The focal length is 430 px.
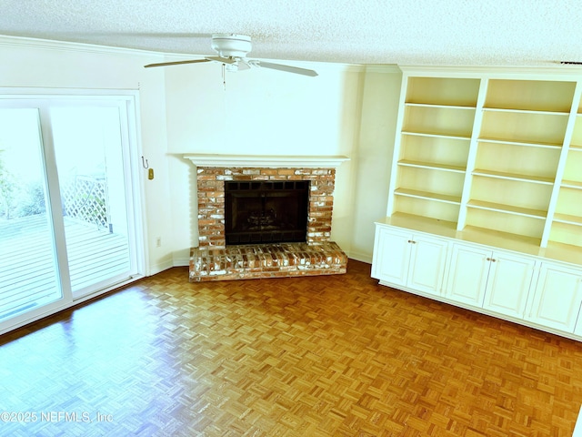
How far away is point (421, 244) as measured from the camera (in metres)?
4.38

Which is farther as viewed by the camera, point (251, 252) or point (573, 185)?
point (251, 252)

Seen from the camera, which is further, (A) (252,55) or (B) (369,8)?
(A) (252,55)

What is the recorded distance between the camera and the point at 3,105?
332cm

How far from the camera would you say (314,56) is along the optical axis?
11.8 feet

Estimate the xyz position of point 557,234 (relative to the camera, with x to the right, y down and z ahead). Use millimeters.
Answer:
(2569, 153, 4129)

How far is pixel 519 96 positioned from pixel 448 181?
3.49 ft

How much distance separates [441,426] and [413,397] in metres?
0.29

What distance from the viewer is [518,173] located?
4.25m

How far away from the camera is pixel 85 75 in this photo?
3.75m

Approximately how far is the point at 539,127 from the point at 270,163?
2.70 metres

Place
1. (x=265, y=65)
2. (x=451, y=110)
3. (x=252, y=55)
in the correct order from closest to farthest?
(x=265, y=65)
(x=252, y=55)
(x=451, y=110)

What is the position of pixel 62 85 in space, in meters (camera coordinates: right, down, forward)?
(-1.92, -1.12, 3.60)

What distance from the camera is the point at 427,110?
4.64 metres

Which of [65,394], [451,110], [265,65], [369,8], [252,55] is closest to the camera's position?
[369,8]

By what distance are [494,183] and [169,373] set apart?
3.57m

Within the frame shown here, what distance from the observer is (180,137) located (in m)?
4.62

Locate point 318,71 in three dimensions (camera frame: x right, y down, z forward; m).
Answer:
(0.31, -1.63, 4.75)

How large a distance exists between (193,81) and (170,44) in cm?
154

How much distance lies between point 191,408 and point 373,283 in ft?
8.46

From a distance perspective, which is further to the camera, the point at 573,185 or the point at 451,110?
the point at 451,110

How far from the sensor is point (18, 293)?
3723 millimetres

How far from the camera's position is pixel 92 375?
3.15 meters
